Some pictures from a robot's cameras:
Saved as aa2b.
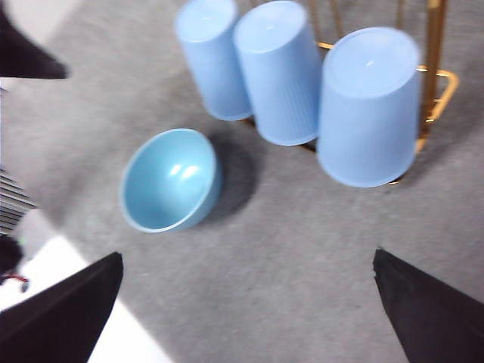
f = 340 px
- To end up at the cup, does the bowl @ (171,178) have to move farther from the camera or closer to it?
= closer
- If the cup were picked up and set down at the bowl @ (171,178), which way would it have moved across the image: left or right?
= left
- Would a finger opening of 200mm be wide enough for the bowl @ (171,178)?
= yes
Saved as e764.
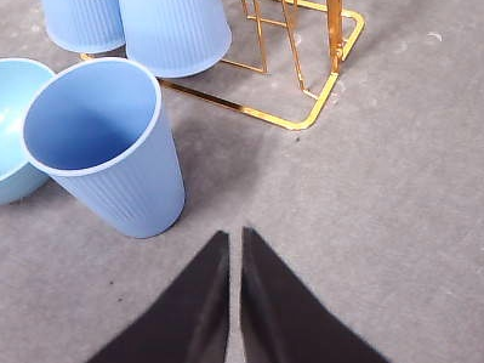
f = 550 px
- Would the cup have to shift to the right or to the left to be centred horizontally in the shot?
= right
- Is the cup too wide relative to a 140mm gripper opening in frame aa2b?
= no
